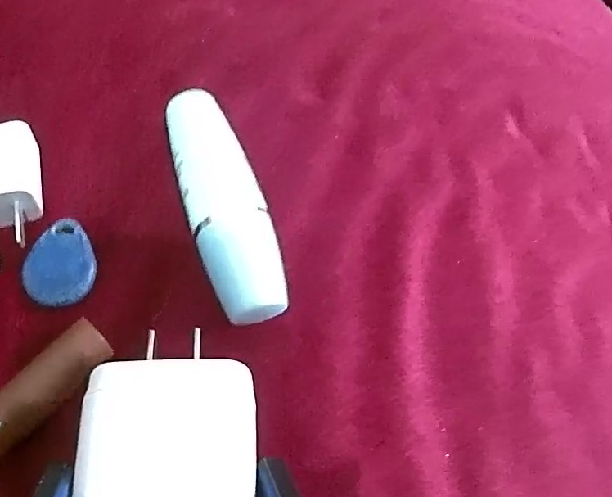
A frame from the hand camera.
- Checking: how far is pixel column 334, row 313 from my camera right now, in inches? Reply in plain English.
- From where the picture was taken, pixel column 334, row 313 is about 6.9 inches away.
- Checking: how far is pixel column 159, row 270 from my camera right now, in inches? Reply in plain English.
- From where the picture was taken, pixel column 159, row 270 is about 6.6 inches away.
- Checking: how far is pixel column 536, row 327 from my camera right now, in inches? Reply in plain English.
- From where the picture was taken, pixel column 536, row 327 is about 7.7 inches away.
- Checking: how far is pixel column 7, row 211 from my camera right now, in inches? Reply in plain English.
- From where the picture was taken, pixel column 7, row 211 is about 6.1 inches away.
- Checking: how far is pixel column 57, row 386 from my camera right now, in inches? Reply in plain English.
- From where the picture was taken, pixel column 57, row 386 is about 5.3 inches away.
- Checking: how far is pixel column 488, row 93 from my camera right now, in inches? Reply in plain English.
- From where the picture was taken, pixel column 488, row 93 is about 9.8 inches away.
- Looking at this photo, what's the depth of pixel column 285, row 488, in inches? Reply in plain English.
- The distance between the camera and pixel column 285, row 488 comes out to 3.7 inches.
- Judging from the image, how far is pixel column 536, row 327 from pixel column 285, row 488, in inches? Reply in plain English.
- Measured point to point, pixel column 536, row 327 and pixel column 285, row 488 are 5.7 inches apart.
